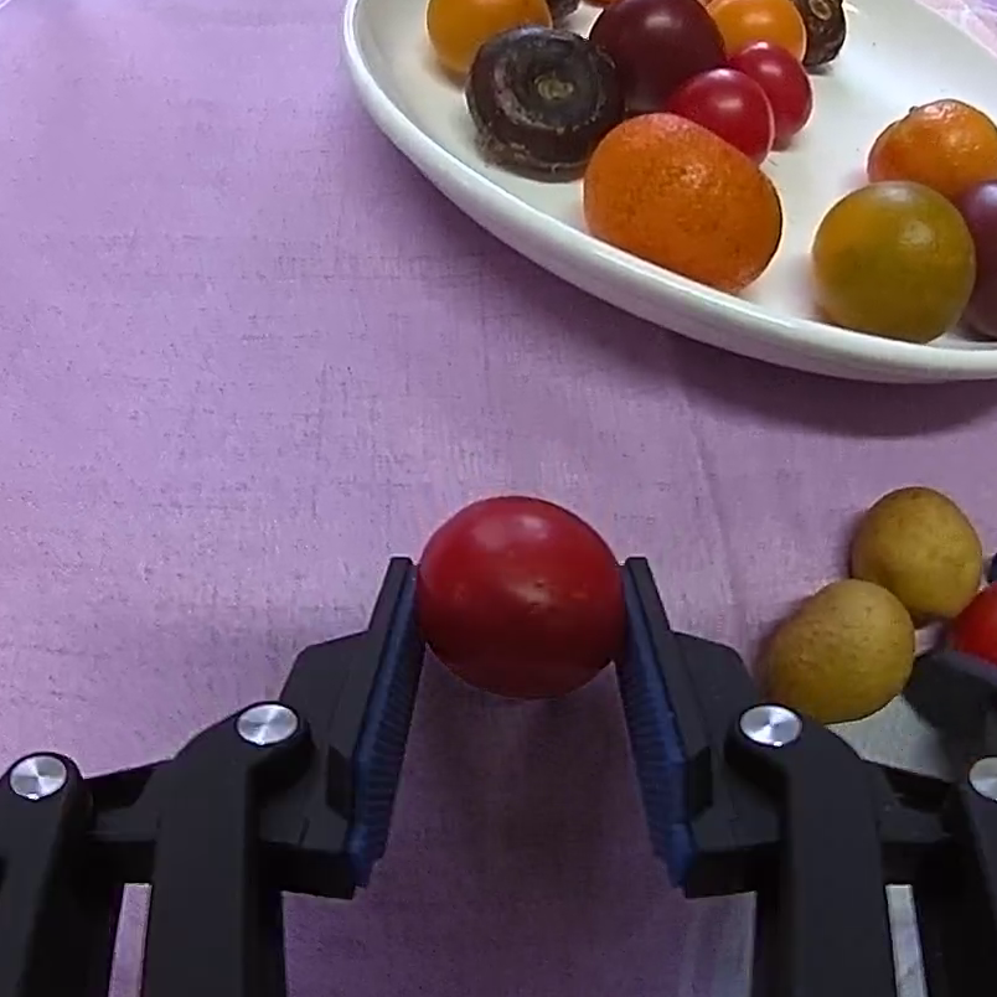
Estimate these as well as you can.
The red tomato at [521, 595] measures 3.0 cm across.
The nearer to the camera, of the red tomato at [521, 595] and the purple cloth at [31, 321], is the red tomato.
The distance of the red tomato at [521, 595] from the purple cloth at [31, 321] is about 13.7 cm.
